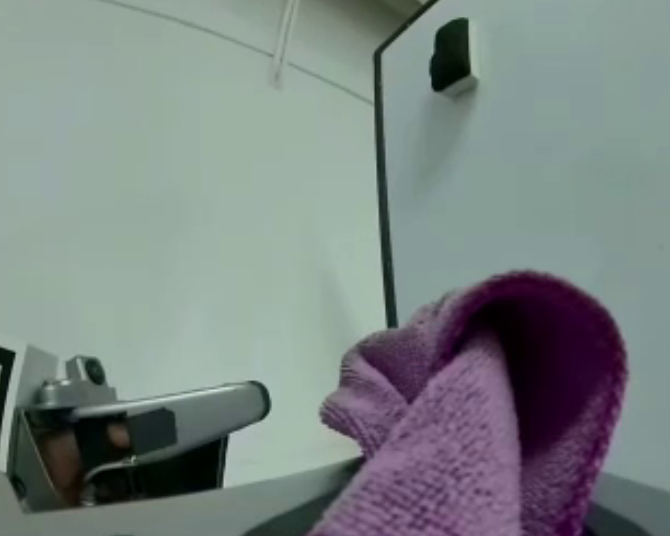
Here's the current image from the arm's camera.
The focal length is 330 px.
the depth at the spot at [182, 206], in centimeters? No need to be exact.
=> 80 cm
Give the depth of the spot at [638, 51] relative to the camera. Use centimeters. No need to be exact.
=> 18 cm
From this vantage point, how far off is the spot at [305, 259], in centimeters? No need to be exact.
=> 91 cm
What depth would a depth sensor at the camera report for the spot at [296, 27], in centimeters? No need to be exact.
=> 119 cm
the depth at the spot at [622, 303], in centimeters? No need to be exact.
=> 18 cm
